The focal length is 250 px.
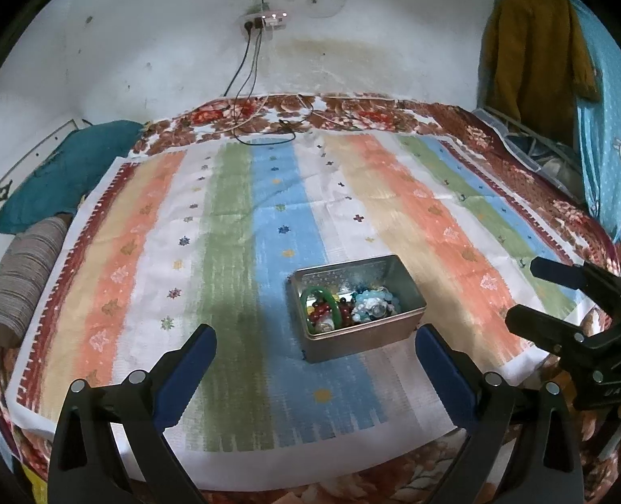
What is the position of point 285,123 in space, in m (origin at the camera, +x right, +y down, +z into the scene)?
(-0.096, -0.482, 0.831)

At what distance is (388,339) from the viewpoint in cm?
27.6

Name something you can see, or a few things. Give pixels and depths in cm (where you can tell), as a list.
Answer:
- floral bedspread (351,110): 89.5 cm
- striped cloth (230,234): 43.0 cm
- green bangle (320,294)
- striped bolster (21,282)
- teal pillow (66,174)
- open metal tin (403,331): 27.4 cm

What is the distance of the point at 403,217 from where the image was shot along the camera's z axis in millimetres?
476

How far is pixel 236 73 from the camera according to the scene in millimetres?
813

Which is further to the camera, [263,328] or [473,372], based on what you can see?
[263,328]

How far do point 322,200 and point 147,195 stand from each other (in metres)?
0.446

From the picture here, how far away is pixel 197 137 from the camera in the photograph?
0.760 m

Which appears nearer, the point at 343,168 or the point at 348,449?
the point at 348,449

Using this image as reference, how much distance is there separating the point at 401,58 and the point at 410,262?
1.081 metres

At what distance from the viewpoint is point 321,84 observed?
3.011 ft

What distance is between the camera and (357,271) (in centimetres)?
32.5

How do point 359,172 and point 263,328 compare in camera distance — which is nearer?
point 263,328

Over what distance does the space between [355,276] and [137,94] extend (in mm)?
1198

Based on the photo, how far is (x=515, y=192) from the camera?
628mm

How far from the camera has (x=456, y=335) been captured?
28.8 centimetres

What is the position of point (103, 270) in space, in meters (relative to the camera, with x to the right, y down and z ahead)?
(-0.405, 0.032, 0.355)

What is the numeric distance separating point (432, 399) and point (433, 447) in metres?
0.061
